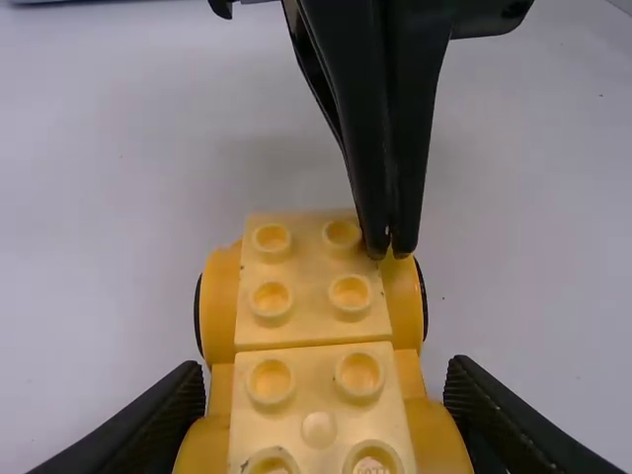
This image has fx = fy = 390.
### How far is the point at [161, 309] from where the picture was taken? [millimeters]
about 130 mm

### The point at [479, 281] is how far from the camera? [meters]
about 0.134 m

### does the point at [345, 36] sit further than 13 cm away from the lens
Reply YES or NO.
NO

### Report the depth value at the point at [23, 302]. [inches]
about 5.2 in

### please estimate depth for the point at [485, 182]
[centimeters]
about 16.7 cm

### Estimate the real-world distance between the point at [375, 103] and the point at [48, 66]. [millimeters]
about 279 mm

